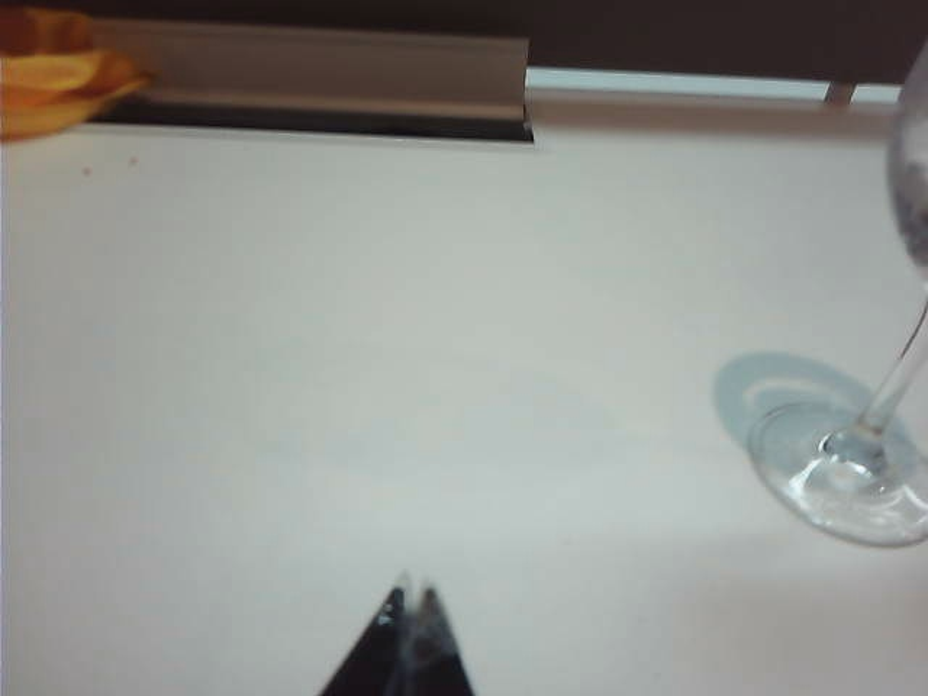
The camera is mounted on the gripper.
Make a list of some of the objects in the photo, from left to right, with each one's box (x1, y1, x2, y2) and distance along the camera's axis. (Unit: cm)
orange cloth: [0, 7, 149, 139], 49.3 cm
clear wine glass: [748, 45, 928, 547], 26.2 cm

